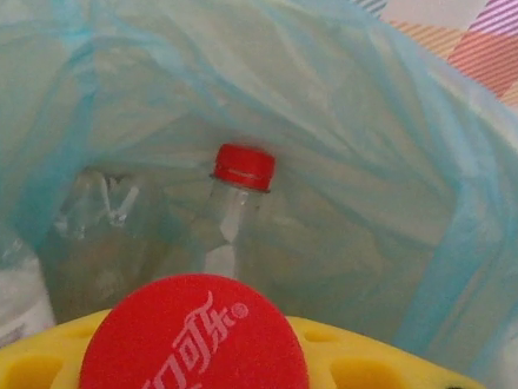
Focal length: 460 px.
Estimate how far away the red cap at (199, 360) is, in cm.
6.1
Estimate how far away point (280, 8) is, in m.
0.179
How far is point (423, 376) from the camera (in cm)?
6.5
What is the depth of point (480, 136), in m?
0.146
